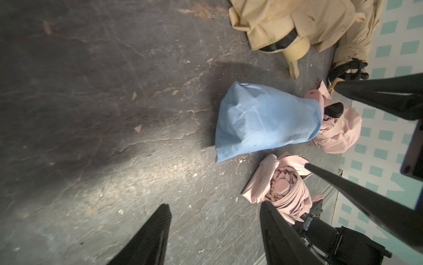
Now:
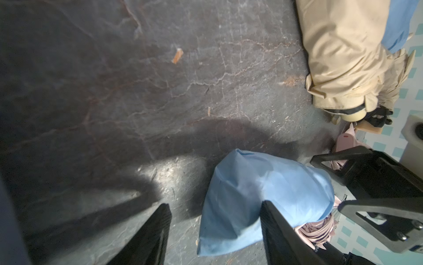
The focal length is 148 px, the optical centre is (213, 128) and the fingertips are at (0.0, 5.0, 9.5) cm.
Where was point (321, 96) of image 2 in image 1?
[247, 28]
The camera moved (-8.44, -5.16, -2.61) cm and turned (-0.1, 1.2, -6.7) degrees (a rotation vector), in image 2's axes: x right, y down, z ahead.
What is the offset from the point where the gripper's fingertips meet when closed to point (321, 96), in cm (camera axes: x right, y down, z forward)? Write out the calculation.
Match in image 1: (247, 28)
Lens distortion: small
Corrected for the turn = (247, 28) rotated by (0.1, -1.2, 6.7) degrees = (255, 33)
Disparity in x = 255 - 321 = -66 px
Pixels from centre = 255 - 213 = 42 px
Depth = (focal length * move right - pixels from centre * move ahead) / disparity = (148 * (-8.44) - 42 * (-2.61)) / (-66) = (-1249.12 - (-109.62)) / (-66) = -1139.5 / (-66) = 17.3 cm
Right of the camera ~ 12.7 cm
Down from the camera ~ -3.6 cm
From the fingertips = (right, down, depth) - fingertips = (12.7, -3.6, 17.3) - (0.0, 5.0, 9.5) = (12.7, -8.6, 7.8) cm
Between the fingers? no
